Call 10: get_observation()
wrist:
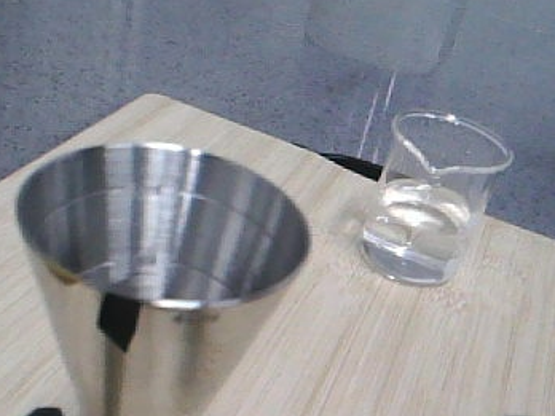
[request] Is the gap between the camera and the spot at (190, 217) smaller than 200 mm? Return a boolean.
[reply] true
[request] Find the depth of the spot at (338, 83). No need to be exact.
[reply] From where the picture was taken, the spot at (338, 83) is about 559 mm away.
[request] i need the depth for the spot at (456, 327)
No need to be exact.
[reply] Along the camera's viewing axis, the spot at (456, 327) is 313 mm out.
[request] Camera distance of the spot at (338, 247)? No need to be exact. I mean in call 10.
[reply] The spot at (338, 247) lies at roughly 346 mm from the camera.
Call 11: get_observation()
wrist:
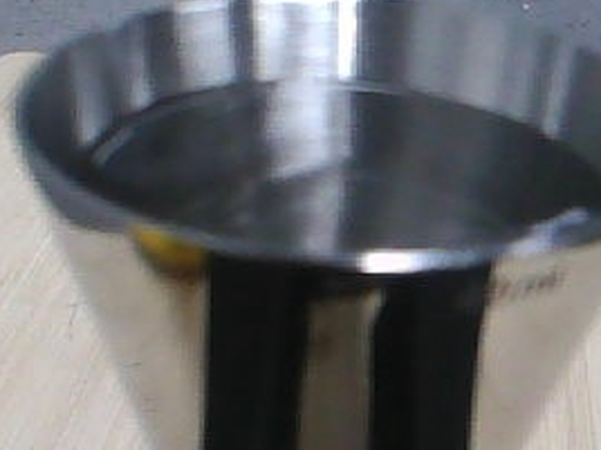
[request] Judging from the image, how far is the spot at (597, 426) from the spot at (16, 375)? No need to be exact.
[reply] The segment joining the spot at (597, 426) and the spot at (16, 375) has a length of 121 mm.
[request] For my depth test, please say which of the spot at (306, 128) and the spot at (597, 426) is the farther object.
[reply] Between the spot at (306, 128) and the spot at (597, 426), the more distant from the lens is the spot at (597, 426).
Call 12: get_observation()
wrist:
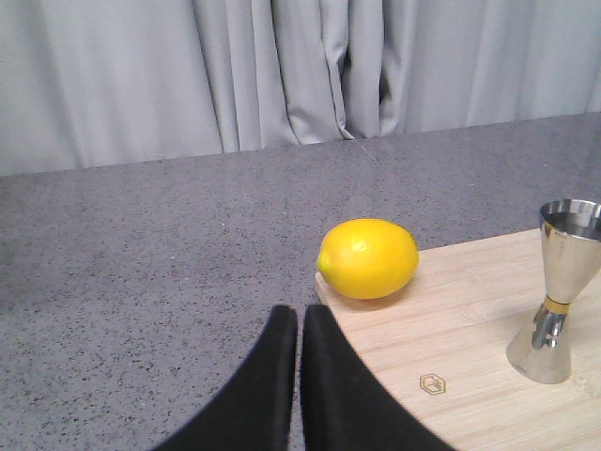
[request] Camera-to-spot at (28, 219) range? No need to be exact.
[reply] The distance from the camera to the spot at (28, 219) is 537 mm.
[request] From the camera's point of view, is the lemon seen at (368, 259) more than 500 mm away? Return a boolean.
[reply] false
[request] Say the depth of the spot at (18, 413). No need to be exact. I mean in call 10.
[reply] The spot at (18, 413) has a depth from the camera of 232 mm.
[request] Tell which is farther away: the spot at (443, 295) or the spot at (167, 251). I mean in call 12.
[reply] Comparing how far the spot at (443, 295) and the spot at (167, 251) are from the camera, the farther is the spot at (167, 251).
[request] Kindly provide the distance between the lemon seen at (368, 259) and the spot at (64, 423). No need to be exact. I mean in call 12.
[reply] The straight-line distance between the lemon seen at (368, 259) and the spot at (64, 423) is 234 mm.
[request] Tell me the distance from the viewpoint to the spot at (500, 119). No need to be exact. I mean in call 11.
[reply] The spot at (500, 119) is at a depth of 95 mm.
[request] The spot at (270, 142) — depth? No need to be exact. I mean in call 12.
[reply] The spot at (270, 142) appears at a camera distance of 701 mm.
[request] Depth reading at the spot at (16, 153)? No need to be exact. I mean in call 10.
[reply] The camera's distance to the spot at (16, 153) comes out to 389 mm.
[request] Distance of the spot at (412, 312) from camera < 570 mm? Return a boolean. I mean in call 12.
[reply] true
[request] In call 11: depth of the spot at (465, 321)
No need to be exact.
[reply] As far as I can tell, the spot at (465, 321) is 65 mm from the camera.
